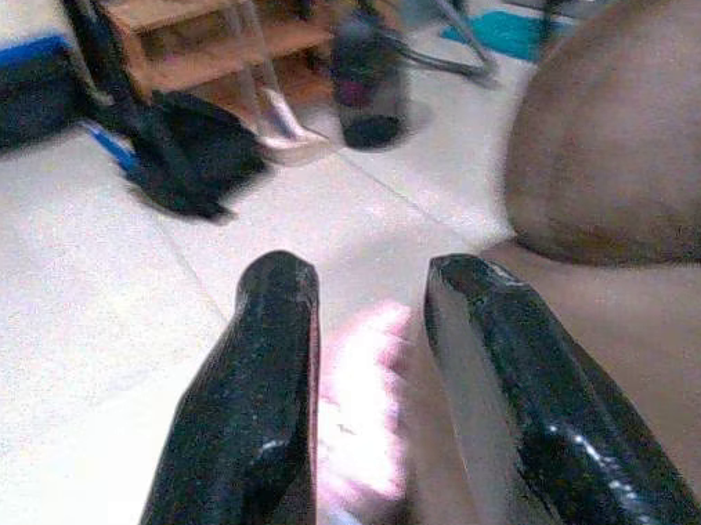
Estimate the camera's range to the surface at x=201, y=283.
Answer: About 1248 mm from the camera.
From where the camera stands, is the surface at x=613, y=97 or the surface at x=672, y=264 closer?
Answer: The surface at x=613, y=97 is closest.
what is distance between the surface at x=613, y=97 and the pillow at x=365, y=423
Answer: My estimate is 406 mm.
